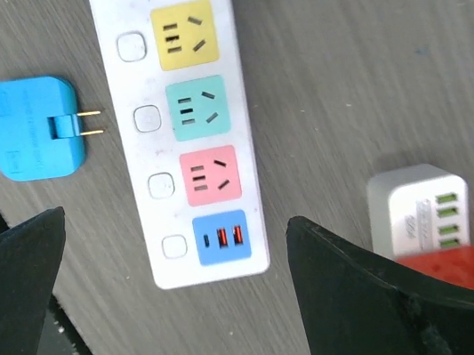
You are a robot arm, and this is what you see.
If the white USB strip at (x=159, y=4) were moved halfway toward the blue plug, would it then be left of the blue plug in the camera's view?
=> No
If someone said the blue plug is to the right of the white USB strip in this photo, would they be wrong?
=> Yes
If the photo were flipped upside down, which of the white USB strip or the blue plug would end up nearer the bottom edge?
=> The white USB strip
